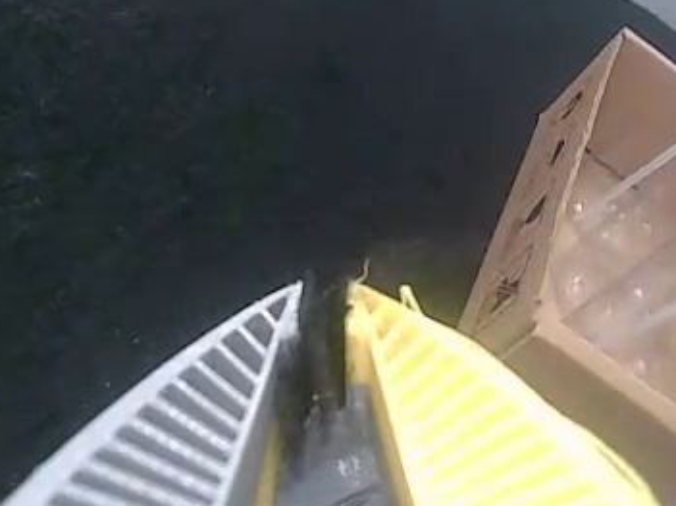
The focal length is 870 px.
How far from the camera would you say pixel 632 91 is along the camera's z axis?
31.6 cm

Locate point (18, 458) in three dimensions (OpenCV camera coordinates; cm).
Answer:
(-6.5, 4.2, 19.3)

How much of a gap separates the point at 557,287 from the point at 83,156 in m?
0.16

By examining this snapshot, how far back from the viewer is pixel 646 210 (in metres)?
0.32

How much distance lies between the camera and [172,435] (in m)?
0.11

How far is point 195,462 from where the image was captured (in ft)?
0.34

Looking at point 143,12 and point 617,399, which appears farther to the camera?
point 143,12

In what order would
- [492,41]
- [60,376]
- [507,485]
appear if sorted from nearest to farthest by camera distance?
[507,485]
[60,376]
[492,41]

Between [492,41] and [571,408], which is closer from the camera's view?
[571,408]

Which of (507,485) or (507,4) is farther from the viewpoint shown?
(507,4)

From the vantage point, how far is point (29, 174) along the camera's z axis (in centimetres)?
22.5

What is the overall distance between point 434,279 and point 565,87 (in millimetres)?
135

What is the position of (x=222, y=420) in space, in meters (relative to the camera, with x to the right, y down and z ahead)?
(-0.014, 0.020, 0.111)

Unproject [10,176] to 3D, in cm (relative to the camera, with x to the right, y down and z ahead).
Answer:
(-8.0, -1.9, 22.3)

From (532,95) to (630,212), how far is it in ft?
0.20

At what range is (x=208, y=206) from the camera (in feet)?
0.80

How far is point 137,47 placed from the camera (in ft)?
0.86

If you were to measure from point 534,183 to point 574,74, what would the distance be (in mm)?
108

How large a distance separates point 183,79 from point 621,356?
0.17 metres

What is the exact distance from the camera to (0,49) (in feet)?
0.78

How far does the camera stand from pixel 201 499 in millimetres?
99

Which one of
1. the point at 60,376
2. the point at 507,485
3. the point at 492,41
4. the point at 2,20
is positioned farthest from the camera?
the point at 492,41
